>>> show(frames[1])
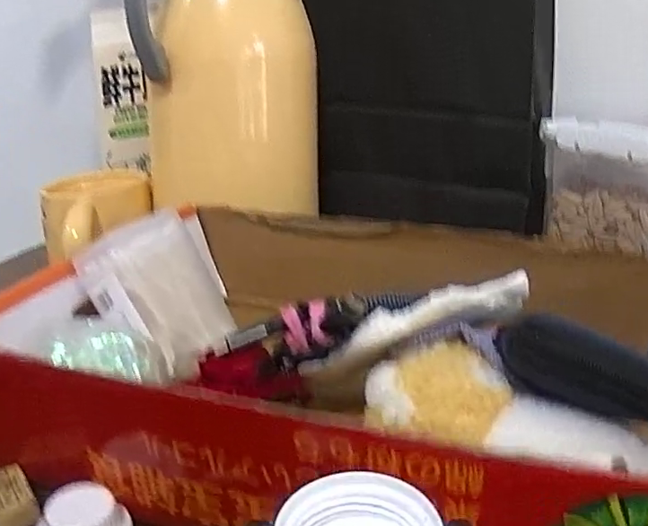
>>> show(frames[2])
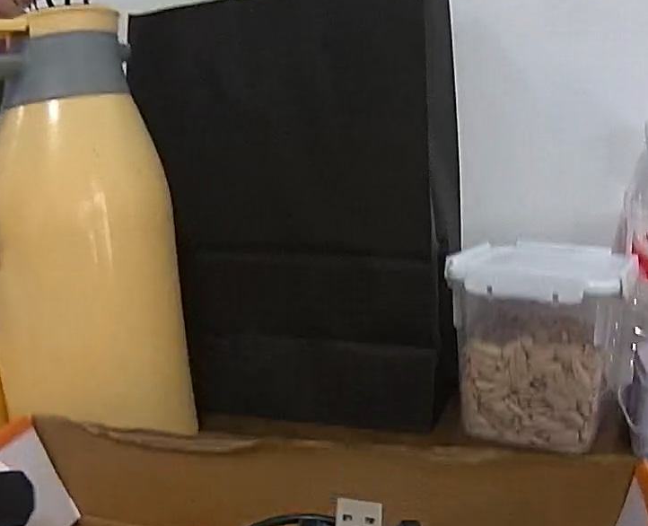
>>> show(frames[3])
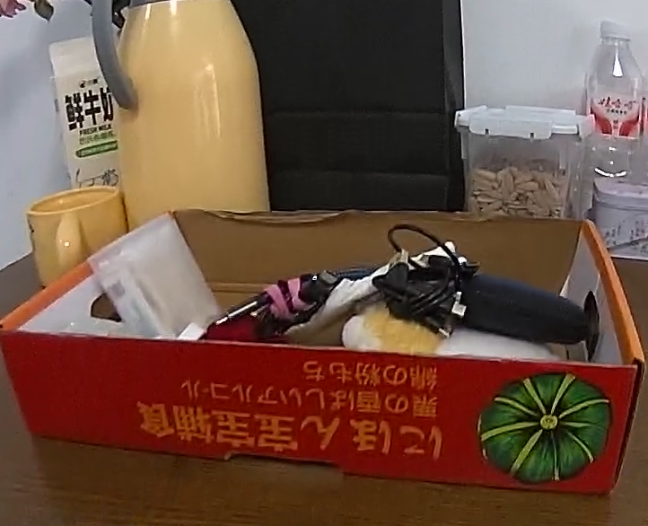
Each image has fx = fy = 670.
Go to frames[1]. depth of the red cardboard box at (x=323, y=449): 19.7 cm.
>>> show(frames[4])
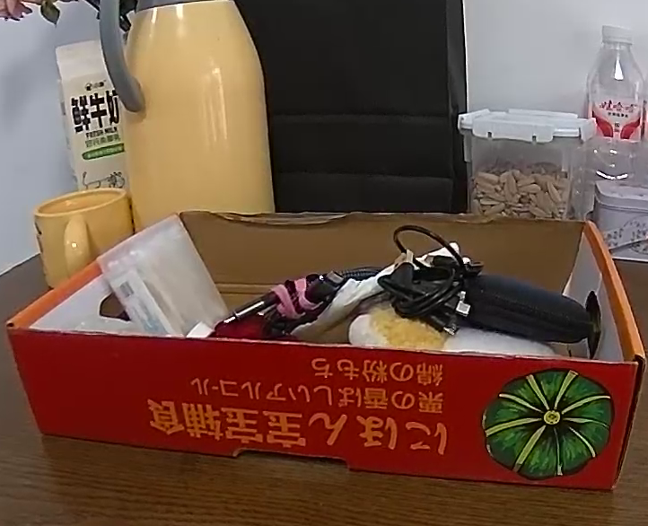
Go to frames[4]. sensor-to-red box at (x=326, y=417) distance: 30.8 cm.
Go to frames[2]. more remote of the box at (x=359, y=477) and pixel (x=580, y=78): Pixel (x=580, y=78).
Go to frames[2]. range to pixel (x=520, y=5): 50.7 cm.
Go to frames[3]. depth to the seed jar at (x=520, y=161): 60.3 cm.
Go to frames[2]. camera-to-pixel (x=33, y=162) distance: 38.7 cm.
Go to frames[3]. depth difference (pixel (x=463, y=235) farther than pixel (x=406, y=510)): 20.3 cm.
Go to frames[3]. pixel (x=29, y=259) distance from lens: 71.4 cm.
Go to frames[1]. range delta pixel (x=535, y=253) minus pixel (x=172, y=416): 16.5 cm.
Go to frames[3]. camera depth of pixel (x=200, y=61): 56.5 cm.
